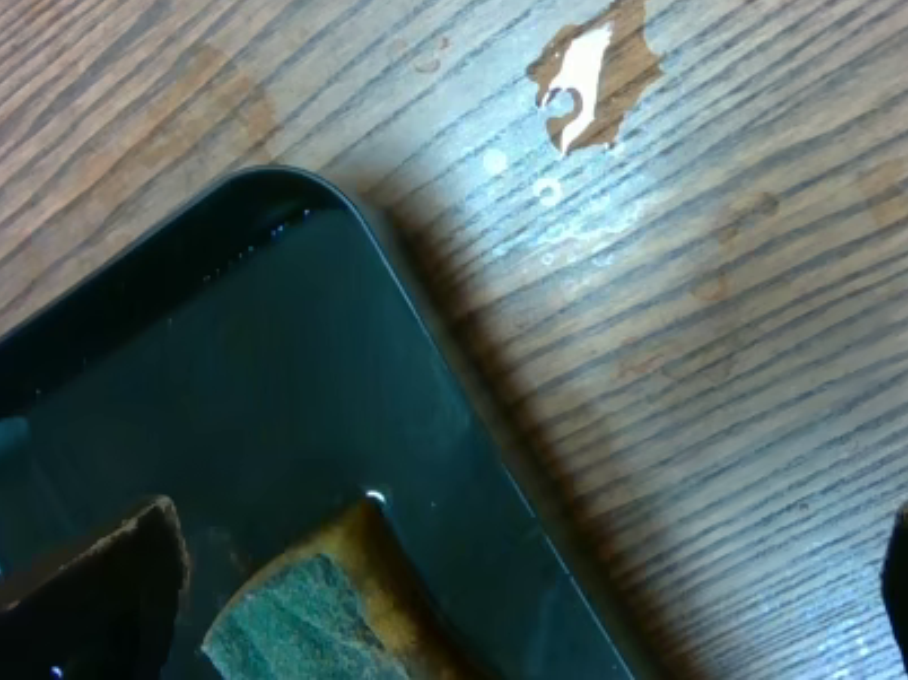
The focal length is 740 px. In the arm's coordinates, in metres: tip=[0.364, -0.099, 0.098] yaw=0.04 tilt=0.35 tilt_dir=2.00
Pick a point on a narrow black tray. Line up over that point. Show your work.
Narrow black tray: at (229, 382)
Where the gripper would land: (585, 357)
Error right in the image: about -0.104 m
Error up in the image: about -0.012 m
Image right, in the arm's axes = (cos(yaw), sin(yaw)) = (cos(0.04), sin(0.04)) = (0.999, 0.040)
Image up, in the arm's axes = (-sin(yaw), cos(yaw)) = (-0.040, 0.999)
Move = error right * image right + error up * image up = -0.104 * (0.999, 0.040) + (-0.012) * (-0.040, 0.999) = (-0.103, -0.016) m
Goal = tip + move = (0.364, -0.099) + (-0.103, -0.016) = (0.261, -0.115) m
Distance to move = sqrt((-0.103)^2 + (-0.016)^2) = 0.104 m
Lined up before moving (within 0.02 m)? 0.104 >= 0.02, so no
